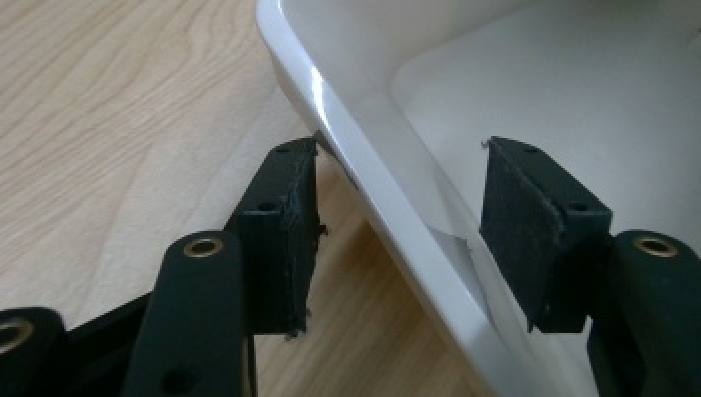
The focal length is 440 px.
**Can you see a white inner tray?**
Yes.

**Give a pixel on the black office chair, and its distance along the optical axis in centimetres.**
No black office chair in view, so I can't say.

